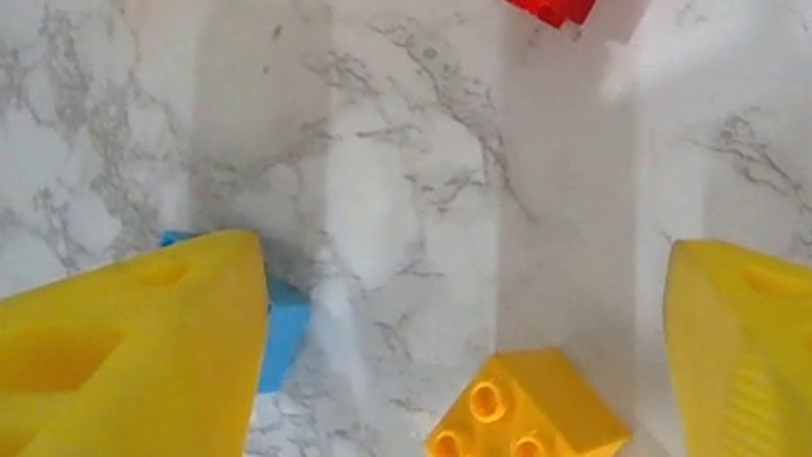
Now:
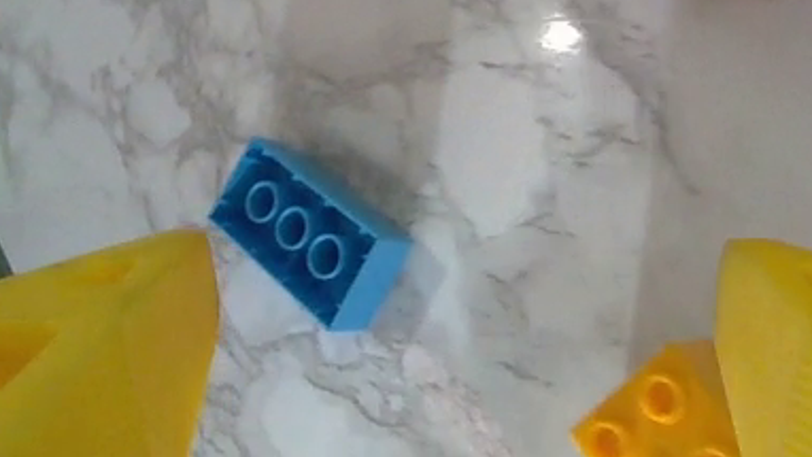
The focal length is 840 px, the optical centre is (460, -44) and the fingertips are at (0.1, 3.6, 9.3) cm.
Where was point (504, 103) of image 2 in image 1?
[377, 166]
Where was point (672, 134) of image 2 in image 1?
[512, 172]
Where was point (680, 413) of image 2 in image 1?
[502, 411]
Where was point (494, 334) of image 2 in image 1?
[386, 376]
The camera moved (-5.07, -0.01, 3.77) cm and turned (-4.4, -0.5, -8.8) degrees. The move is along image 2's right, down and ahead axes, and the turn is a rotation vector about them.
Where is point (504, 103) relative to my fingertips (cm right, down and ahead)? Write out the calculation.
In image 1: (377, 166)
Lens distortion: small
Corrected for the turn = (377, 166) rotated by (4.4, 0.5, 8.8) degrees = (360, 84)
Parallax in x = 360 - 504 = -144 px
Pixels from centre = 360 - 460 = -100 px
Depth = (focal length * move right - pixels from centre * move ahead) / parallax = (840 * (-5.07) - (-100) * 3.77) / (-144) = (-4258.8 - (-377)) / (-144) = -3881.8 / (-144) = 27.0 cm
Right of the camera = (x - centre x) * depth / focal length = (504 - 460) * 27.0 / 840 = 1.4 cm
Down from the camera = (y - centre y) * depth / focal length = (103 - (-44)) * 27.0 / 840 = 4.7 cm
Offset = (right, down, depth) - fingertips = (1.4, 4.7, 27.0) - (0.1, 3.6, 9.3) = (1.3, 1.1, 17.7) cm
Between the fingers? no
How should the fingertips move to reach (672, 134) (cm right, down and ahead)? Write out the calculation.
In image 1: (512, 172)
Lens distortion: small
Corrected for the turn = (512, 172) rotated by (4.4, 0.5, 8.8) degrees = (490, 111)
Parallax in x = 490 - 672 = -182 px
Pixels from centre = 490 - 460 = 30 px
Depth = (focal length * move right - pixels from centre * move ahead) / parallax = (840 * (-5.07) - 30 * 3.77) / (-182) = (-4258.8 - 113.1) / (-182) = -4371.9 / (-182) = 24.0 cm
Right of the camera = (x - centre x) * depth / focal length = (672 - 460) * 24.0 / 840 = 6.1 cm
Down from the camera = (y - centre y) * depth / focal length = (134 - (-44)) * 24.0 / 840 = 5.1 cm
Offset = (right, down, depth) - fingertips = (6.1, 5.1, 24.0) - (0.1, 3.6, 9.3) = (6.0, 1.5, 14.7) cm
Between the fingers? no
